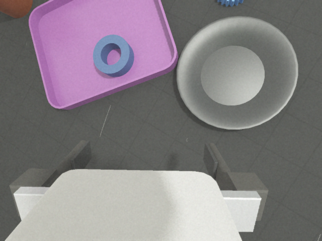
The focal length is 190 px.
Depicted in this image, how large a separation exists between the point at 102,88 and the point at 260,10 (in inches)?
9.72

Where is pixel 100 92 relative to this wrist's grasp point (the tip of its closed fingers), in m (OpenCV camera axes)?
(-0.077, -0.066, 0.117)

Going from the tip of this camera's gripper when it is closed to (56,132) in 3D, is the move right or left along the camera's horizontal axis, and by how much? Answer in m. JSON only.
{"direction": "left", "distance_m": 0.161}

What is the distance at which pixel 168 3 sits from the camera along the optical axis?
275mm

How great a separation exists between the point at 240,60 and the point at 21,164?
38.4 centimetres

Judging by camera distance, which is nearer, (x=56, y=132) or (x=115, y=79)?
(x=115, y=79)

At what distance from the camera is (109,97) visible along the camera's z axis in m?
0.289

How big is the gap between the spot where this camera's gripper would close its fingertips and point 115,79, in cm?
16.8

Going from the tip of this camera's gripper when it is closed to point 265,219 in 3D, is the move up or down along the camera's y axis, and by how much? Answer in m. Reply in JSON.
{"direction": "down", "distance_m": 0.102}

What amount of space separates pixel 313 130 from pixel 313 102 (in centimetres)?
3.5

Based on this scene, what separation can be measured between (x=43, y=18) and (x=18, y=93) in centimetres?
13.6

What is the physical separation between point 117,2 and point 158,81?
141mm

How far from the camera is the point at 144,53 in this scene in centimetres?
27.7

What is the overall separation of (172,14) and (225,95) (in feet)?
0.468

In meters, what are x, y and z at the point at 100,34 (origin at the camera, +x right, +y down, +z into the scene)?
(-0.095, -0.136, 0.293)

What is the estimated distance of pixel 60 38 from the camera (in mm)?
307

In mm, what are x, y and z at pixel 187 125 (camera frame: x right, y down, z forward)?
(37, 7, 263)

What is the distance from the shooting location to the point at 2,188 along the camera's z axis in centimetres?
32.3

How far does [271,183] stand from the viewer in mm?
238

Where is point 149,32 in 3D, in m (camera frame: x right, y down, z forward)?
(-0.018, -0.131, 0.276)

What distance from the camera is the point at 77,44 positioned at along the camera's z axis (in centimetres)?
30.1

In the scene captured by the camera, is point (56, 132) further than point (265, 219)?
Yes

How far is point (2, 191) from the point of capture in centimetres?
32.3

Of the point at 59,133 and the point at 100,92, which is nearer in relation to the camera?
the point at 100,92

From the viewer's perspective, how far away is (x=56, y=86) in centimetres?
30.5
